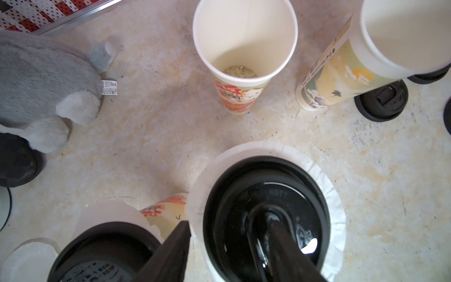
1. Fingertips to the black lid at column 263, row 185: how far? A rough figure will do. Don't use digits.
Three centimetres.
